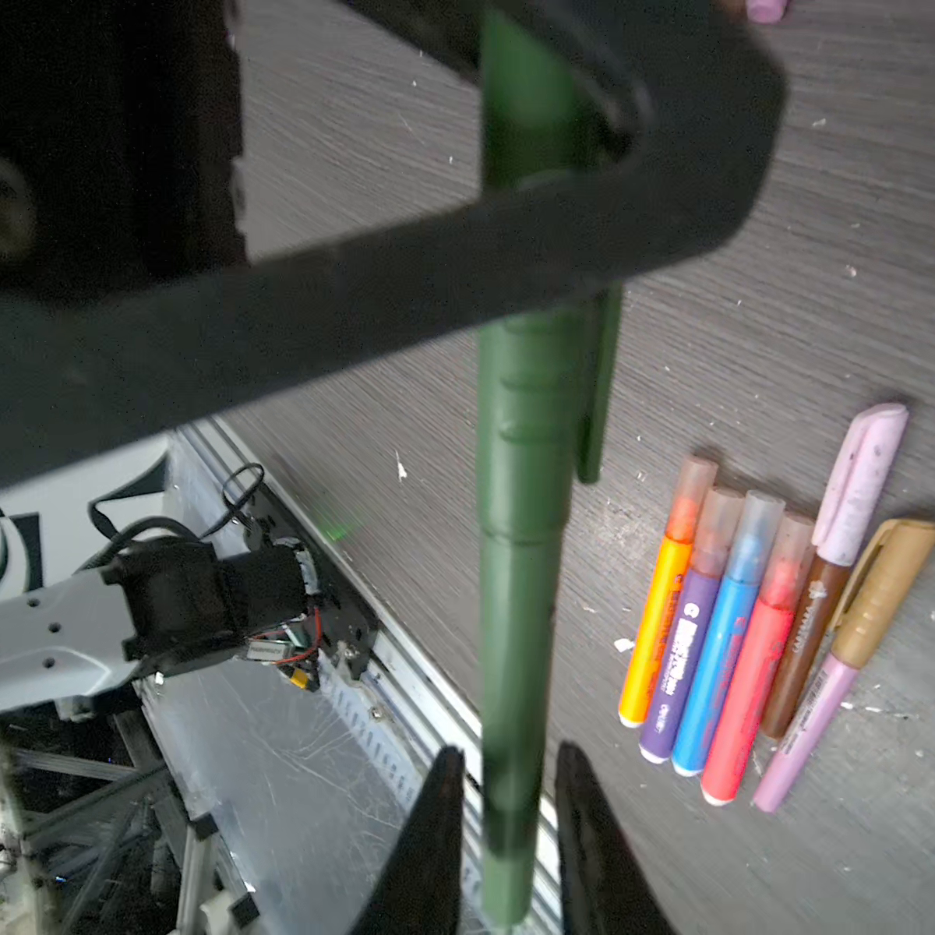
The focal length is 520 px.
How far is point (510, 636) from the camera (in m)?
0.073
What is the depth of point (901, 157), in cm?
18.3
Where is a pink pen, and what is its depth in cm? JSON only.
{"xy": [902, 540], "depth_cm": 18.6}
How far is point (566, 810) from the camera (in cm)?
7.7
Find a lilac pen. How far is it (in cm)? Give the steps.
Position in the image: (721, 504)
Opposite edges: (649, 759), (727, 489)
Size in the image = √((727 − 649)² + (759 − 489)²) = 281 px
True size ≈ 13.1 cm
Distance from the camera = focal length × true size / size in the image = 520 × 13.1 / 281 = 24.2 cm
